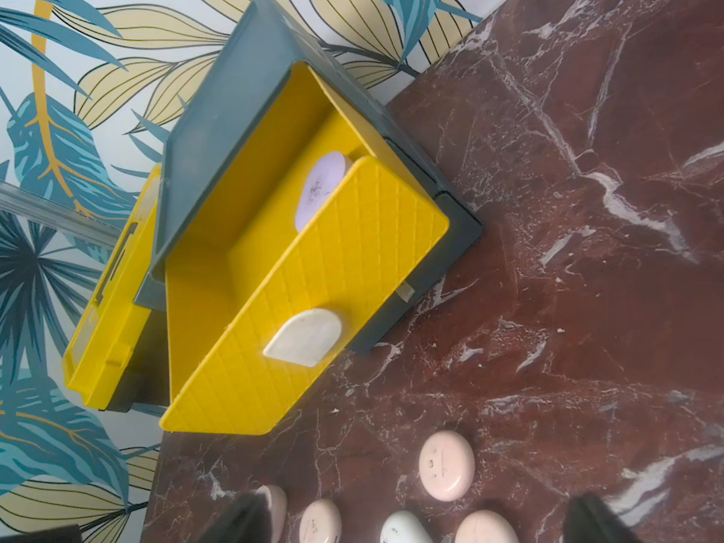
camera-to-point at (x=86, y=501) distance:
0.72 meters
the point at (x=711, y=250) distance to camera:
0.24 meters
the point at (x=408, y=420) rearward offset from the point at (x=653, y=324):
0.13 meters
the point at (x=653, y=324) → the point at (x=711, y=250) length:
0.06 meters
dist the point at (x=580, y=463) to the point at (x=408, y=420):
0.16 meters
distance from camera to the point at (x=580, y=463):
0.26 meters
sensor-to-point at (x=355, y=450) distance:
0.42 meters
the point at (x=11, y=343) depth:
0.75 meters
